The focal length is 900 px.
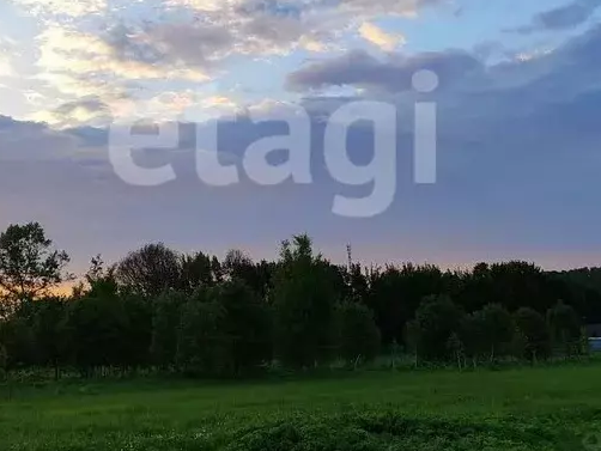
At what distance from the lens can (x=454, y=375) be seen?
5084cm

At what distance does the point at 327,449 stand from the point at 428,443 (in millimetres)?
2095

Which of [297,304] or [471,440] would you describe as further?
[297,304]

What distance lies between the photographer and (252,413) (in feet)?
91.2

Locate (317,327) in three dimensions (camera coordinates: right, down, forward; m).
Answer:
(1.07, 6.43, 57.84)

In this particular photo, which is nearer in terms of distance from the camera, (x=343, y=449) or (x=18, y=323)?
(x=343, y=449)

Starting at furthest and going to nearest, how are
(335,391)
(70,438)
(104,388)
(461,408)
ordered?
(104,388) → (335,391) → (461,408) → (70,438)

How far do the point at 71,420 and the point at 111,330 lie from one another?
33.3 metres

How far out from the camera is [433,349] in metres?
63.1

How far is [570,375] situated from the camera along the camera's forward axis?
45974mm

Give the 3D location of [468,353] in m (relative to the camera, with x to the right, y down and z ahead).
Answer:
(11.39, 8.66, 62.48)

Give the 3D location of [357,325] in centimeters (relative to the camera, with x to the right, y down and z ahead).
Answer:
(366, 651, 5933)

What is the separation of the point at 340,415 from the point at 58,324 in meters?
40.7

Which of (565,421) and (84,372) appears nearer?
(565,421)

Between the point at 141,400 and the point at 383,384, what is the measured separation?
1218cm

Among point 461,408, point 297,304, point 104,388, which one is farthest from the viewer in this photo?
point 297,304

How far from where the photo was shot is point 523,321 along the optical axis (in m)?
69.6

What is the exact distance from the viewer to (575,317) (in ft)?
252

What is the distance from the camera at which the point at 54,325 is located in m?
59.5

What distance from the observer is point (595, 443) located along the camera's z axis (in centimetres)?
1775

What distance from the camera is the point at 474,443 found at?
1819 centimetres

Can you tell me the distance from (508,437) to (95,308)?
44.1 m

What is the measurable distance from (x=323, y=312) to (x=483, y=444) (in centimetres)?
4045
